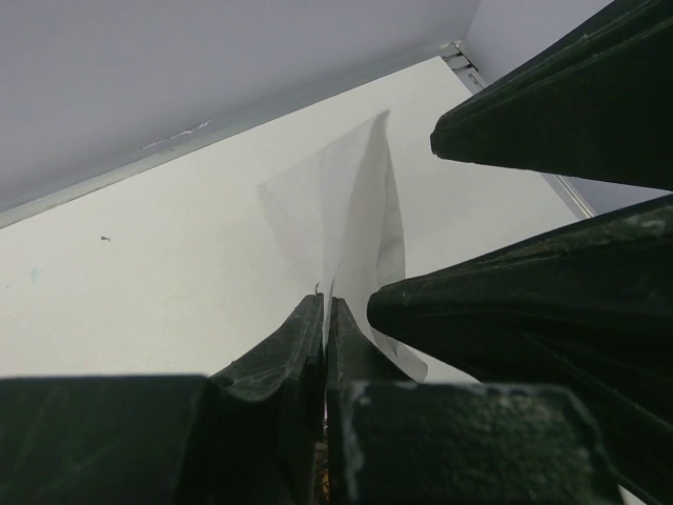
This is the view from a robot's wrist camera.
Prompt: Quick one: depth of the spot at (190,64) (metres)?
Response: About 0.49 metres

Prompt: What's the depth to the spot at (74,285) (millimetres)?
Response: About 480 millimetres

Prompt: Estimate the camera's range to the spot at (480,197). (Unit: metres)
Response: About 0.58 metres

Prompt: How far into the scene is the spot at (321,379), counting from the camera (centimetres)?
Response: About 10 centimetres

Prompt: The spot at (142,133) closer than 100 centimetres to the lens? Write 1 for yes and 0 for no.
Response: 1

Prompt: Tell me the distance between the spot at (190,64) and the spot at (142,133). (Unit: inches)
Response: About 5 inches

